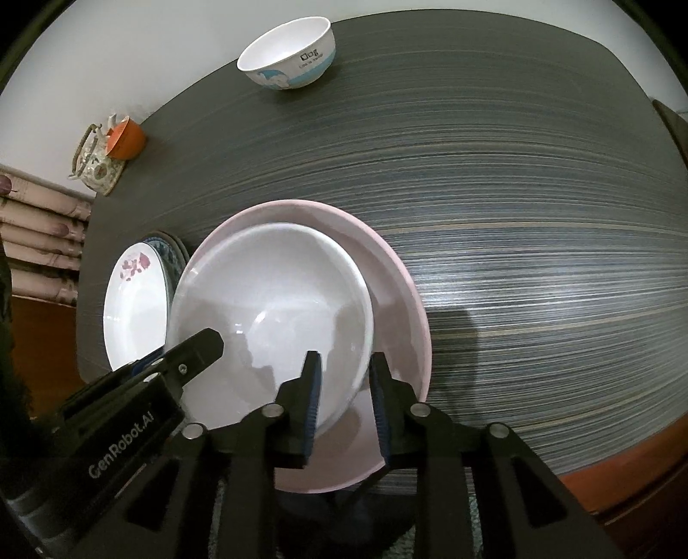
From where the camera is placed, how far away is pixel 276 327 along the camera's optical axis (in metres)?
0.168

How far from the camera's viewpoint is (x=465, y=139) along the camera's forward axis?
0.174 metres

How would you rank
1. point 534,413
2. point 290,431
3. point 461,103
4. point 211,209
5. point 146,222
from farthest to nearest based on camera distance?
point 146,222
point 211,209
point 461,103
point 534,413
point 290,431

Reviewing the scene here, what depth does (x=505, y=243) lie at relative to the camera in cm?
16.0

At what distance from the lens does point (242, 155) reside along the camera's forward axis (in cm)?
24.3

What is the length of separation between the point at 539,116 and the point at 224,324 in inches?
12.42

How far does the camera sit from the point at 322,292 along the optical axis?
0.155 m

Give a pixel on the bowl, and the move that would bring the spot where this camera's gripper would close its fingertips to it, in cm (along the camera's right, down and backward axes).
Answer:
(275, 310), offset (-4.4, -2.5, -3.7)

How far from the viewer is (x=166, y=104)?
1.159 ft

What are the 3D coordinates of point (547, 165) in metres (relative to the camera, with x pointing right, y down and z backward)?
(0.168, -0.104, -0.151)

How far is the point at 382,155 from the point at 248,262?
0.137 metres

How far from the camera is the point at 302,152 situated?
218 mm

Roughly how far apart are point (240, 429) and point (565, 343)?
204 millimetres

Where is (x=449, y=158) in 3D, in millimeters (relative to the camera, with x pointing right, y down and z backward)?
(83, -104, -177)

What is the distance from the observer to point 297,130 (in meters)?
0.224

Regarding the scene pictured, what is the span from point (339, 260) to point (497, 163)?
0.507 feet

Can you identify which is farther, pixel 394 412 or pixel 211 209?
pixel 211 209

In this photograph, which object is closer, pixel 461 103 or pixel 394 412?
pixel 394 412
